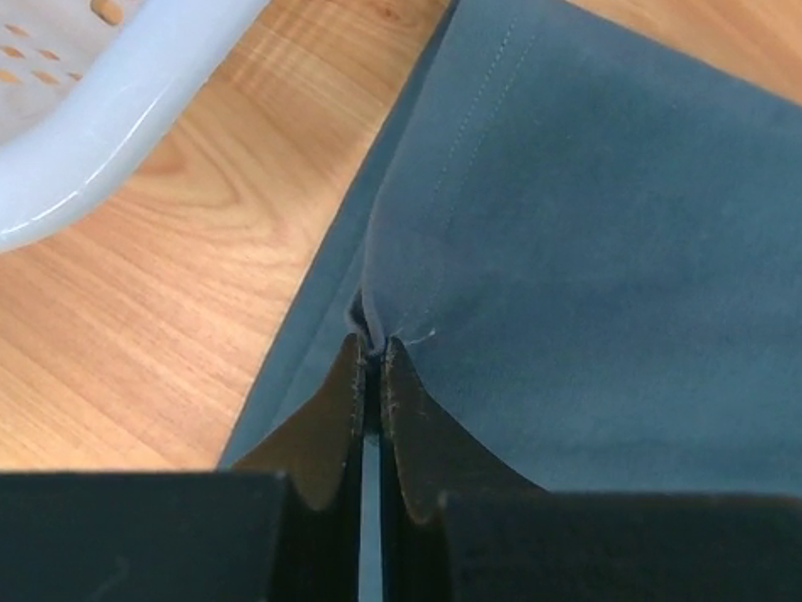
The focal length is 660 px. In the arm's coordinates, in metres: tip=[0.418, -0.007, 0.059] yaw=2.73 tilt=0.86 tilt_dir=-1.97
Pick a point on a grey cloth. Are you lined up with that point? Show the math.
Grey cloth: at (635, 262)
Where the gripper would land if it went straight down: (376, 345)
Error right in the picture ≈ 0.075 m
Error up in the picture ≈ 0.023 m
Picture right, in the arm's axes = (cos(yaw), sin(yaw)) = (cos(2.73), sin(2.73)) = (-0.916, 0.400)
Picture up, in the arm's axes = (-sin(yaw), cos(yaw)) = (-0.400, -0.916)
Move = error right · picture right + error up · picture up = 0.075 · (-0.916, 0.400) + 0.023 · (-0.400, -0.916) = (-0.078, 0.009) m
Target = tip + move = (0.418, -0.007) + (-0.078, 0.009) = (0.340, 0.002) m
Length of the move = √((-0.078)² + 0.009²) = 0.079 m
Lined up (within 0.02 m)? 0.079 ≥ 0.02, so no
